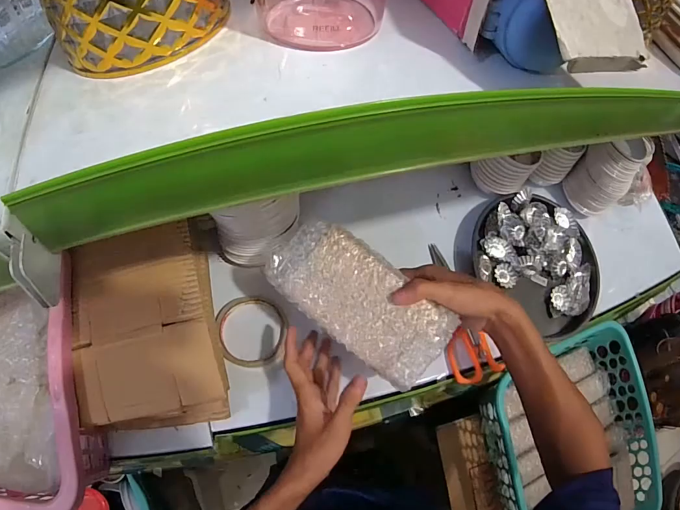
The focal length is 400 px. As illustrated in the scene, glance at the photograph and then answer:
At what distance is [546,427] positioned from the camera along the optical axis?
34.7cm

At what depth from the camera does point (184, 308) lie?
34.6cm

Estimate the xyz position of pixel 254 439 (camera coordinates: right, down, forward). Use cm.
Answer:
(-12.2, 27.5, 53.6)

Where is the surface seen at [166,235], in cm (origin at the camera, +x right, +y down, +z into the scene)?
(-17.7, -1.9, 38.0)

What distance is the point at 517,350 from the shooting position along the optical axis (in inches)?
14.48

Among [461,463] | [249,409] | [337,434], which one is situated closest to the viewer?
[337,434]

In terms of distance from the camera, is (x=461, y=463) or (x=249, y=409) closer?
(x=249, y=409)

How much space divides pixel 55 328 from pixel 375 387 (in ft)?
1.19

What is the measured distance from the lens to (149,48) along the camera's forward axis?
0.15 metres

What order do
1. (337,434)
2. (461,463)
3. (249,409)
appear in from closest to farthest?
(337,434)
(249,409)
(461,463)

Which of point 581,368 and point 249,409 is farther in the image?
point 581,368

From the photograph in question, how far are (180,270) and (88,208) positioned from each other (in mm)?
226

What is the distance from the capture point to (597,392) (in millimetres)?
616

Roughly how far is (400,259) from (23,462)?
1.765 feet

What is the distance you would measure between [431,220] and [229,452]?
0.45 metres

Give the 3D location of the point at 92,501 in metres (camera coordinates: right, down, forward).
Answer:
(-0.434, 0.457, 0.514)

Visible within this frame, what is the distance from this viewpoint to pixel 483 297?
0.36 m

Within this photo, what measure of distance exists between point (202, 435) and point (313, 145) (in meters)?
0.40

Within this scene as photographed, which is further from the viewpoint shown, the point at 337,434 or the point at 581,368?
the point at 581,368

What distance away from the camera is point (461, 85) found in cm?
16.8

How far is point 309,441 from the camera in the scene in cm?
34.2

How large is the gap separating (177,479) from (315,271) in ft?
2.91

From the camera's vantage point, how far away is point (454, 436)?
63.0cm
